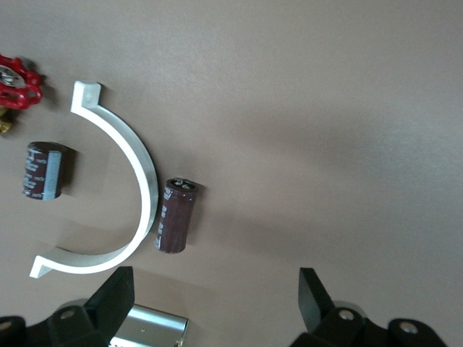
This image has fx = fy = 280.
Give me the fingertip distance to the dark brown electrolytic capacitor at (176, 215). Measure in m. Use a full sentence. The separation between the fingertips and the dark brown electrolytic capacitor at (176, 215) measures 0.089 m.
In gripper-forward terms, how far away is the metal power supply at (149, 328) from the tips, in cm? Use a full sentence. The remaining forward travel before the fingers are even with the metal power supply at (149, 328) is 11.0 cm.
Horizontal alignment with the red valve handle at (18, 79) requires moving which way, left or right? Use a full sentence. To reach the red valve handle at (18, 79), the hand has to go left.
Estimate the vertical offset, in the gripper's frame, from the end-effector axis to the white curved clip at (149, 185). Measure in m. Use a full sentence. In the gripper frame, the vertical correction needed to align with the white curved clip at (149, 185) is 0.047 m up.
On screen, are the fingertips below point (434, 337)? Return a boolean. False.
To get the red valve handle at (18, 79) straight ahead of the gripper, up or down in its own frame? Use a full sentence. In the gripper's frame, the vertical direction toward the red valve handle at (18, 79) is up.
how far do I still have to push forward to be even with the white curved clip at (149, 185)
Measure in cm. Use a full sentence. The approach-axis offset between the TCP and the white curved clip at (149, 185) is 8.4 cm.
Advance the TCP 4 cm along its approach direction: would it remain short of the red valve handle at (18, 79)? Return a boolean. True
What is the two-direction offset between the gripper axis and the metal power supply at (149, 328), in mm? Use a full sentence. In the gripper frame, pointing the fingers straight at the metal power supply at (149, 328) calls for a shift of 76 mm left and 102 mm down.
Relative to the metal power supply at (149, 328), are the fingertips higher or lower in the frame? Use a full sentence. The fingertips are higher in the frame.
